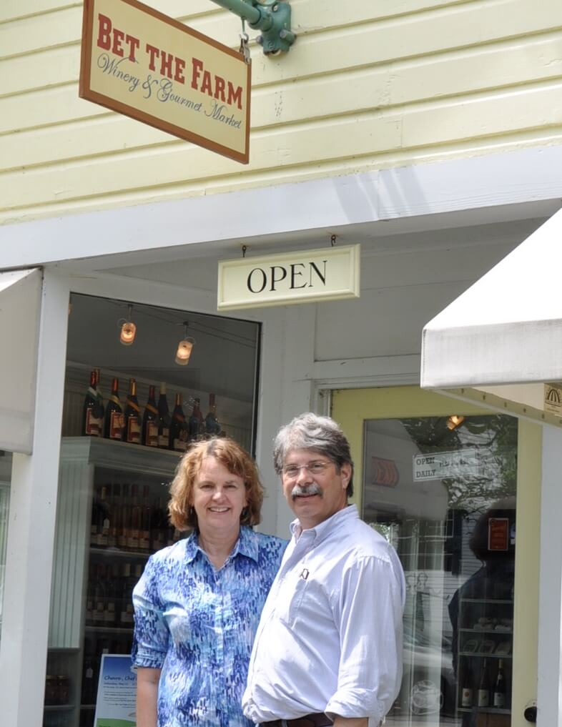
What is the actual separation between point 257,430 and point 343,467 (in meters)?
2.05

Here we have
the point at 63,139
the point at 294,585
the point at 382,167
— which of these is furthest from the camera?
the point at 63,139

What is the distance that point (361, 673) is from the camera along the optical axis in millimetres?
3607

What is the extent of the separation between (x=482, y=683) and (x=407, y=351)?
1.55 meters

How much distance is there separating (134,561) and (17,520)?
980 mm

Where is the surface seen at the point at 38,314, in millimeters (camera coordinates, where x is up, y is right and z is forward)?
(217, -1083, 5480)

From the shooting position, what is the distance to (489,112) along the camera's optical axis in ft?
14.4

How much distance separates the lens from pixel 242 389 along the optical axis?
20.2 ft

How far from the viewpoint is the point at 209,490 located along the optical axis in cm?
437

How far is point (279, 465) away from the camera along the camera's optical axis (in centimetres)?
408

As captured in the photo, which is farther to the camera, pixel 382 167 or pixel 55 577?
pixel 55 577

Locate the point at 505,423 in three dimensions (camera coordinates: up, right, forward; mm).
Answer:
(-273, 1018, 5566)

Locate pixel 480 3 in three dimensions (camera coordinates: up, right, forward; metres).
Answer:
(1.31, 0.73, 4.47)

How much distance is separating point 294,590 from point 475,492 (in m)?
1.97

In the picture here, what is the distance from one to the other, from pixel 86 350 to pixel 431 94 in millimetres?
2300

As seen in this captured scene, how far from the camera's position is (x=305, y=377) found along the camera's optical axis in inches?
239

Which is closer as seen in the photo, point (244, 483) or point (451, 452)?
point (244, 483)

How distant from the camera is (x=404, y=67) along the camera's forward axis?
462cm

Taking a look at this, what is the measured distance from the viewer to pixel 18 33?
5.77m

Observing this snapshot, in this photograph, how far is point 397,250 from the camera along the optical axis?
5730mm

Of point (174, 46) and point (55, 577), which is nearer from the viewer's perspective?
point (174, 46)

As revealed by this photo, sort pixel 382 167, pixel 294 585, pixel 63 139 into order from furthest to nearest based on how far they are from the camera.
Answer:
1. pixel 63 139
2. pixel 382 167
3. pixel 294 585

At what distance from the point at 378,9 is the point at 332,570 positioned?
2.22 metres
